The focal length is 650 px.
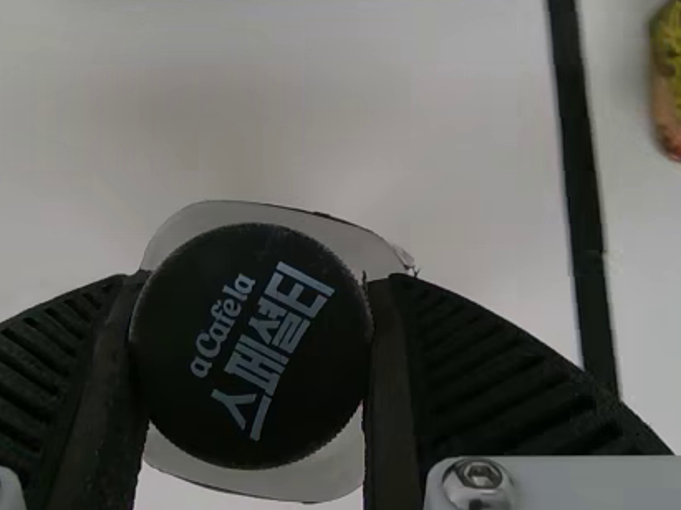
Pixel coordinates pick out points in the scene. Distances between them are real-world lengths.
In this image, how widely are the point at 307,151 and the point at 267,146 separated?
2.2cm

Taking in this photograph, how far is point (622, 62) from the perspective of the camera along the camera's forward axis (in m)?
0.372

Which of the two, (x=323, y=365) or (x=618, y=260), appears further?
(x=618, y=260)

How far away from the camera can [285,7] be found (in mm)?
374

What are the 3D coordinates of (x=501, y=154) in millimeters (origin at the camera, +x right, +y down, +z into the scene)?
(87, -54, 358)

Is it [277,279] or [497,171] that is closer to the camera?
[277,279]

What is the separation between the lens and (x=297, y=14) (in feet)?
1.226

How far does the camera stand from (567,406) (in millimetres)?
84

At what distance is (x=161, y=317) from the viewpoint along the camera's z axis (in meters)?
0.097

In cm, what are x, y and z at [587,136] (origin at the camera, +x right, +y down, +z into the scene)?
(13.4, -6.5, 36.1)

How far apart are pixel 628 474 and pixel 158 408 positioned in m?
0.064

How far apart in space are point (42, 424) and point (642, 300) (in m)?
0.325

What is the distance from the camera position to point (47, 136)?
35.5cm

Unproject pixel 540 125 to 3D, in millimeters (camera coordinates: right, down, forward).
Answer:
(110, -71, 362)

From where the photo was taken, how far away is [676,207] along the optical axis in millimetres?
354

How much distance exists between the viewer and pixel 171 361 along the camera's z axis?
9.6 centimetres

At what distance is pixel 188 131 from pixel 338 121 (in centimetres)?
8.4

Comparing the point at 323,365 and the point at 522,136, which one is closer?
the point at 323,365

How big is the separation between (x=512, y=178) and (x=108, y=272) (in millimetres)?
222

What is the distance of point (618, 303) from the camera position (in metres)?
0.341

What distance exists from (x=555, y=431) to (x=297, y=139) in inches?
11.59
